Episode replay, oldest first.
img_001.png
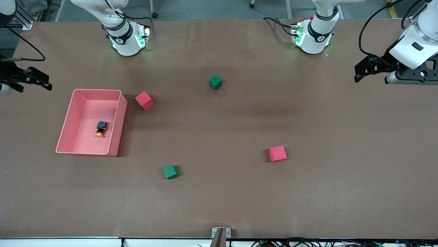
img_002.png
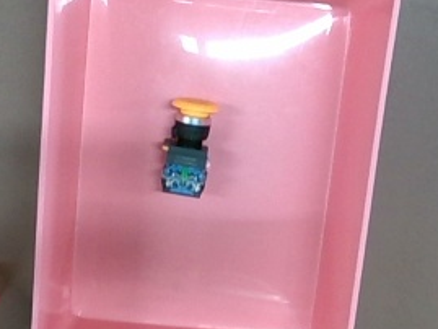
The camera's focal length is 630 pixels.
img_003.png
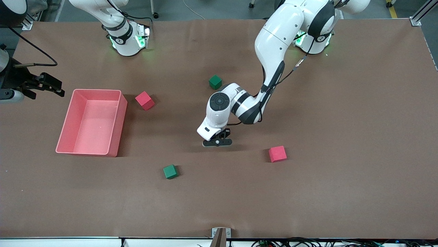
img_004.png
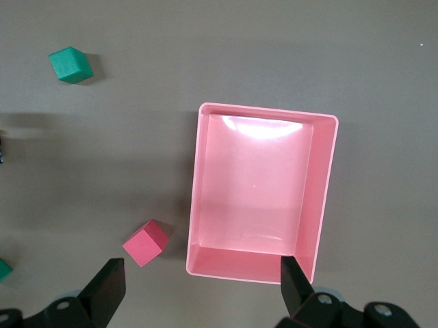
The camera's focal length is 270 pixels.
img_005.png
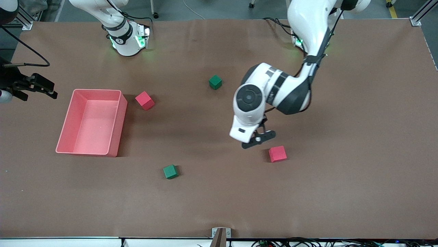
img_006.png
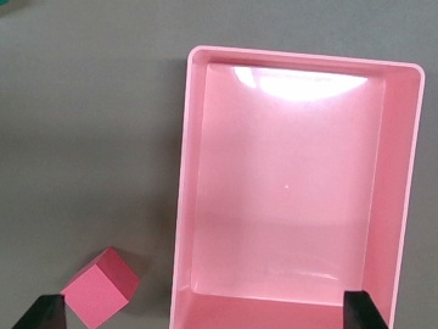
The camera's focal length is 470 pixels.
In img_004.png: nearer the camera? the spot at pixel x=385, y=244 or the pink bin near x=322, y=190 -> pink bin near x=322, y=190
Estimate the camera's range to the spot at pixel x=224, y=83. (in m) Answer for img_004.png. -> 0.541
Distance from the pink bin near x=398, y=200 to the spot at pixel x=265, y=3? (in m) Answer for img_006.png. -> 0.273
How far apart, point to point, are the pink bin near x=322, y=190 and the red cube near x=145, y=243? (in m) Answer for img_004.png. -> 0.360
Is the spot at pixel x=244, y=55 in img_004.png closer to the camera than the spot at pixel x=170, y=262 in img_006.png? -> yes
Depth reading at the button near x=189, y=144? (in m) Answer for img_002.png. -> 0.519
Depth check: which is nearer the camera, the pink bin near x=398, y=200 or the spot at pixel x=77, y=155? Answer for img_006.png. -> pink bin near x=398, y=200
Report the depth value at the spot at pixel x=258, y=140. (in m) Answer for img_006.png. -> 0.581
